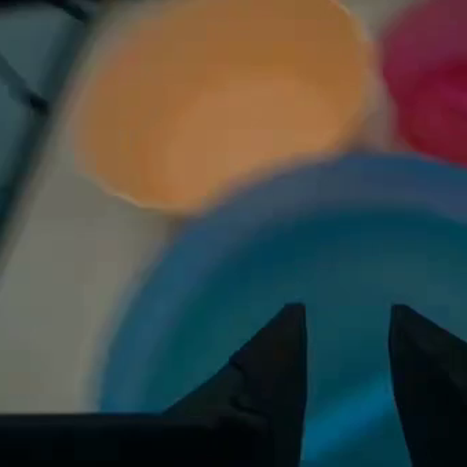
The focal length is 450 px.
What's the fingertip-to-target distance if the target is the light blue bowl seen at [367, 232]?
Approximately 7.1 cm.
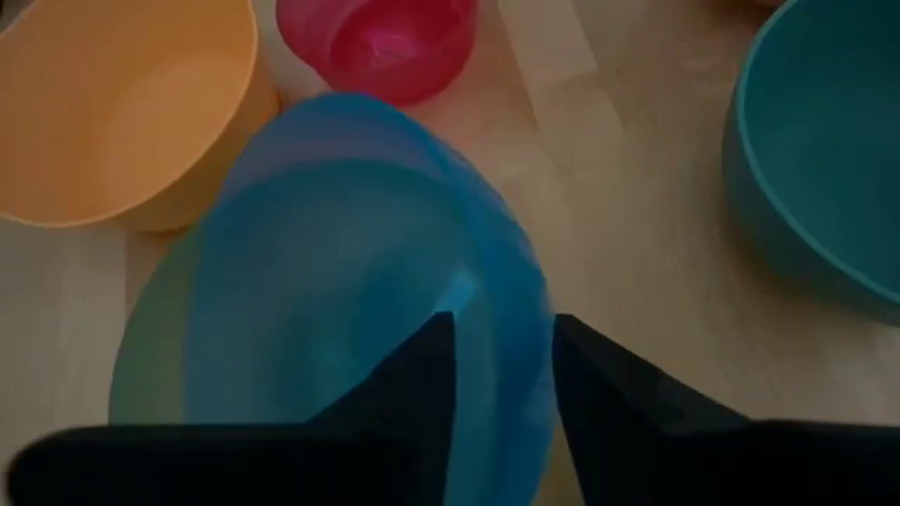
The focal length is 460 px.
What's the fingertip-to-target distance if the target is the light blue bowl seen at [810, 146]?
Approximately 20.8 cm.
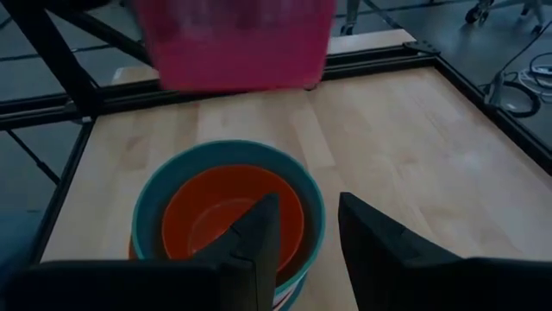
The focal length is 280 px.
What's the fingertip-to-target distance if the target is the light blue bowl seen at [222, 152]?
Approximately 18.5 cm.
